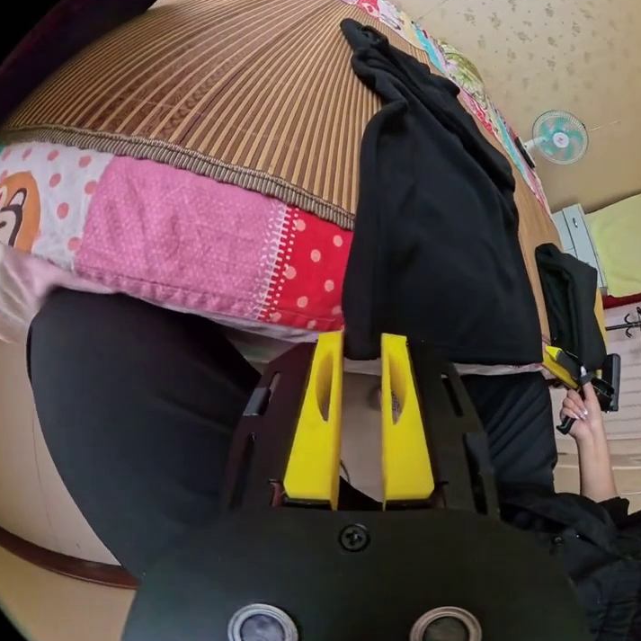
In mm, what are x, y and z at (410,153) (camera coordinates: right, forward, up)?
(97, 251, 200)

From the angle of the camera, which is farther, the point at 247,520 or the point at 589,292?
the point at 589,292

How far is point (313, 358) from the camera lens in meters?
0.105

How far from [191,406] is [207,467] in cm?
3.5

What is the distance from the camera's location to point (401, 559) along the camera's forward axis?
3.6 cm

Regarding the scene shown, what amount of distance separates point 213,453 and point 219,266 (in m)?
0.111

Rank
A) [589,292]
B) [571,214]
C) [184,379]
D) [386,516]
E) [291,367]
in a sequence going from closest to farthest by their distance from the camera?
[386,516], [291,367], [184,379], [589,292], [571,214]

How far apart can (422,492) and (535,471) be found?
56.6 centimetres

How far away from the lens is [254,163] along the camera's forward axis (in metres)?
0.164

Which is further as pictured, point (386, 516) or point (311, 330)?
point (311, 330)

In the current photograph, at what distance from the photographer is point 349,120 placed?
0.771ft

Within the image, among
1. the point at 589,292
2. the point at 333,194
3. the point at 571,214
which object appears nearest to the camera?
the point at 333,194

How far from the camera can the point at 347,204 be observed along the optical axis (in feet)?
0.660

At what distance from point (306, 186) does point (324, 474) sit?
0.614 feet

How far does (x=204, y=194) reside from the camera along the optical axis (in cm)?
14.6

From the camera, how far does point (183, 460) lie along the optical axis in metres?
0.112

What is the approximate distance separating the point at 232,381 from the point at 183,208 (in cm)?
11.9

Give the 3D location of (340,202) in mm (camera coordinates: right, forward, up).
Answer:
(14, 197, 97)

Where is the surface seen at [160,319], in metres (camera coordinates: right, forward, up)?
(-0.106, 0.153, 0.002)

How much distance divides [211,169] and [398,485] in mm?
196

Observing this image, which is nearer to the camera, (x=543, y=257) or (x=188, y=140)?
(x=188, y=140)

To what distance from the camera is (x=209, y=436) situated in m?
0.129

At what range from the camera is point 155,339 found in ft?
0.465
